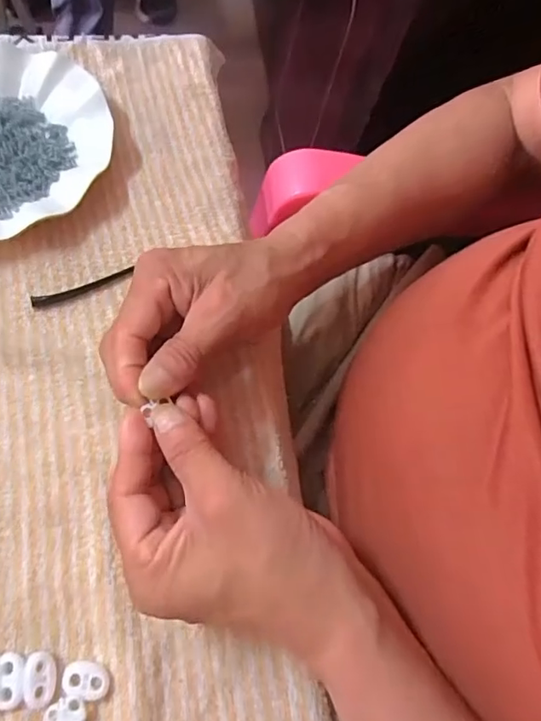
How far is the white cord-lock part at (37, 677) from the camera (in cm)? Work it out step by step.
Endpoints: (39, 650), (39, 710)
Physical span ≈ 2.9 cm
Span in the image = 710 - 650 = 60 px
Focal length ≈ 540 px
Distance = focal length × physical span / span in the image = 540 × 2.9 / 60 = 26.1 cm
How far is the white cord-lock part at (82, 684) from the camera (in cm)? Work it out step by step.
Endpoints: (61, 681), (110, 681)
Physical span ≈ 2.4 cm
Span in the image = 110 - 61 = 49 px
Distance = focal length × physical span / span in the image = 540 × 2.4 / 49 = 26.4 cm
